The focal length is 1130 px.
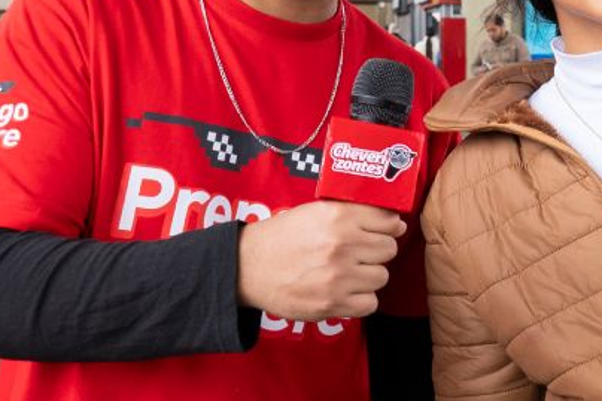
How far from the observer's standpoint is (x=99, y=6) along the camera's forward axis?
1533 millimetres

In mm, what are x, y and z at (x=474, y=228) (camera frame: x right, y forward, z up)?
(244, 1579, -40)

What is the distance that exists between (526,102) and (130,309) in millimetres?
695

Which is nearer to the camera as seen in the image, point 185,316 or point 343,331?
point 185,316

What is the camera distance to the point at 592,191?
4.90 ft

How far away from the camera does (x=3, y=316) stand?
51.4 inches

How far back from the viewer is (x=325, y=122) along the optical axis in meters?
1.61

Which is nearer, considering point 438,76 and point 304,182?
point 304,182

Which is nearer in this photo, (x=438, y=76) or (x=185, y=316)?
(x=185, y=316)

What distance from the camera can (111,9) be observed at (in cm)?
154

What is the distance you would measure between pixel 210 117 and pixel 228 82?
0.07m

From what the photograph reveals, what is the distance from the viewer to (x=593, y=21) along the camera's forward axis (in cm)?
161

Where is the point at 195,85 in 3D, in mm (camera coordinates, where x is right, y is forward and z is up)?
(-142, 1541, 157)

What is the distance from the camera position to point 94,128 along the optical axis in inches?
57.9

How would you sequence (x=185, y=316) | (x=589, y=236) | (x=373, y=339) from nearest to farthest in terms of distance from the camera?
1. (x=185, y=316)
2. (x=589, y=236)
3. (x=373, y=339)

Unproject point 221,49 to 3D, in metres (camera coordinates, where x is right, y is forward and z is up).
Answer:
(-0.11, 1.60, 0.21)

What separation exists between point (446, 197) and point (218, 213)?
0.34 m

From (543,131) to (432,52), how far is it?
16.7m

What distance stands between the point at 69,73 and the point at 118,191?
164 millimetres

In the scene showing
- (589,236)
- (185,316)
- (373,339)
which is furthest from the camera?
(373,339)

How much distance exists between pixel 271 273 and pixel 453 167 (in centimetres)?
49

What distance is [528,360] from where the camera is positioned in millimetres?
1552

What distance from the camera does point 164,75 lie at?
1.53 metres
